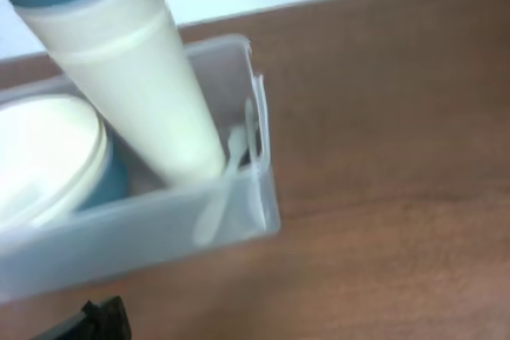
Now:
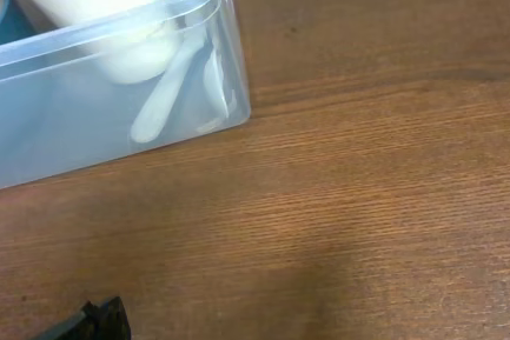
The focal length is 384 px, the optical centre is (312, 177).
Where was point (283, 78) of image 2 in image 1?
[303, 194]
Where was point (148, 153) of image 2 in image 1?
[204, 252]
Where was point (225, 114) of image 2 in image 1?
[263, 227]
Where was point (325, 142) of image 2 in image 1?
[335, 247]
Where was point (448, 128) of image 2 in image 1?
[424, 238]
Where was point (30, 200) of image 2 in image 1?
[113, 287]
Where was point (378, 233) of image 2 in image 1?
[375, 317]
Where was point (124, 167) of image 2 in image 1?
[185, 263]
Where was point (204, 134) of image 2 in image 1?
[246, 238]
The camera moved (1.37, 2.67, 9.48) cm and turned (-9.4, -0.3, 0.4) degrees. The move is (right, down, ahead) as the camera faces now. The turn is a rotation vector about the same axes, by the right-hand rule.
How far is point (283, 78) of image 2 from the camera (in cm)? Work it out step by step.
In image 1: (303, 194)
Lens distortion: small
Corrected for the turn = (303, 194) rotated by (9.4, 0.3, -0.4) degrees = (305, 131)
Parallax in y = 131 − 78 = 53 px
Pixels from centre = 131 − 177 = -46 px
Depth = (focal length × move down − pixels from centre × move ahead) ÷ parallax = (384 × 2.67 − (-46) × 9.48) ÷ 53 = (1025.28 − (-436.08)) ÷ 53 = 1461.36 ÷ 53 = 27.6 cm
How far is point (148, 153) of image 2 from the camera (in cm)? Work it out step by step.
In image 1: (204, 252)
Lens distortion: small
Corrected for the turn = (204, 252) rotated by (9.4, 0.3, -0.4) degrees = (208, 189)
Parallax in x = 208 − 148 = 60 px
Pixels from centre = 208 − 312 = -104 px
Depth = (focal length × move right − pixels from centre × move ahead) ÷ parallax = (384 × 1.37 − (-104) × 9.48) ÷ 60 = (526.08 − (-985.92)) ÷ 60 = 1512 ÷ 60 = 25.2 cm
